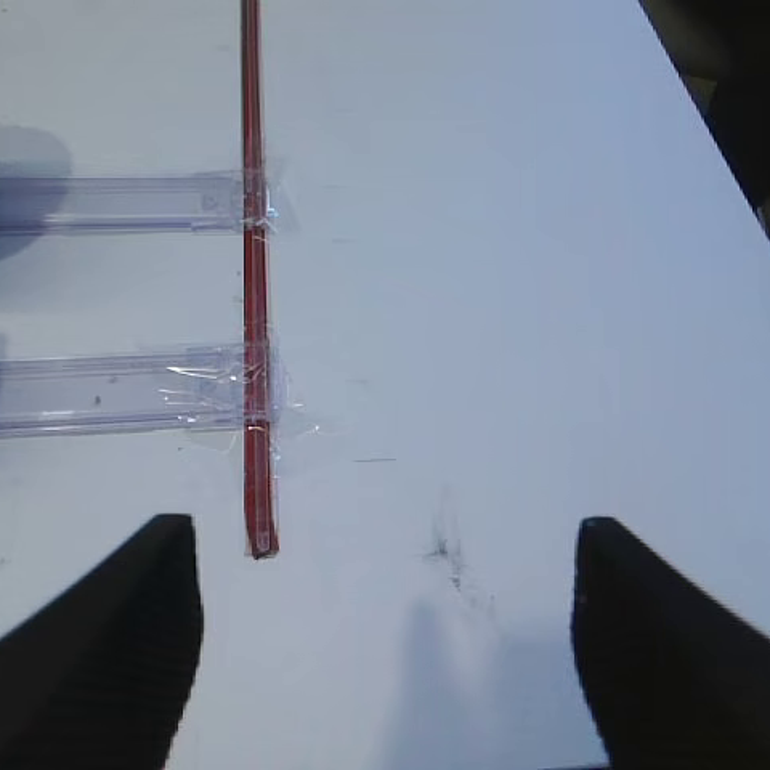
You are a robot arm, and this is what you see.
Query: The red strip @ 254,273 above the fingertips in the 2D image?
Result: Yes.
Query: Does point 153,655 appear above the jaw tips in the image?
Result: No.
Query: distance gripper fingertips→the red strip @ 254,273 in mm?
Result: 276 millimeters.
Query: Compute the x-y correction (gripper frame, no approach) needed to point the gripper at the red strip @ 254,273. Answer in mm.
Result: Left by 63 millimeters, then down by 26 millimeters.
